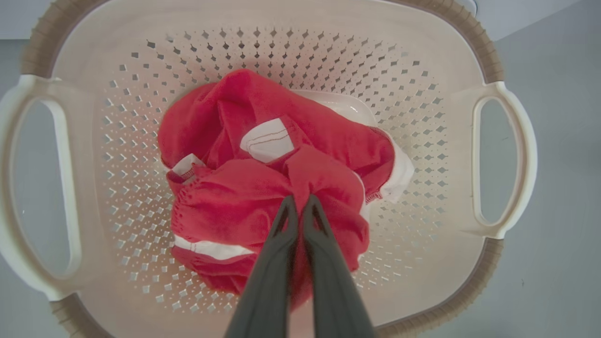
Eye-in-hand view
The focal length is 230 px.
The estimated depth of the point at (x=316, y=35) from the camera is 0.17 meters.
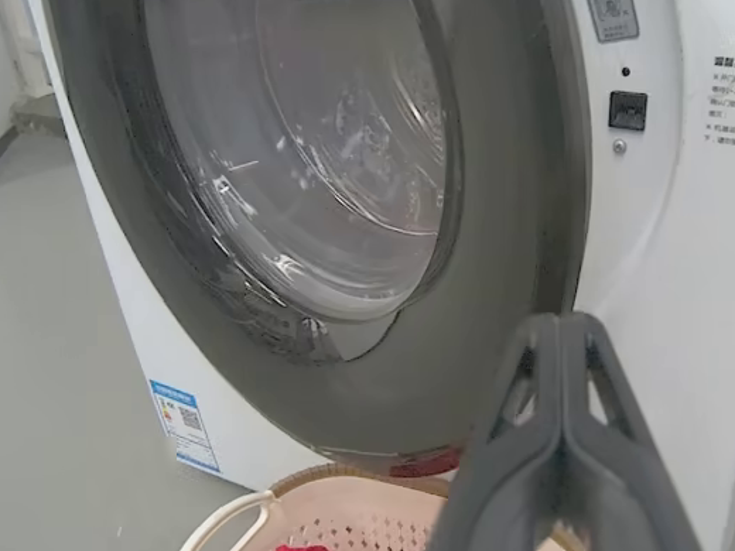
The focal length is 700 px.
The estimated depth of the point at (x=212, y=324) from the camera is 0.58 meters.
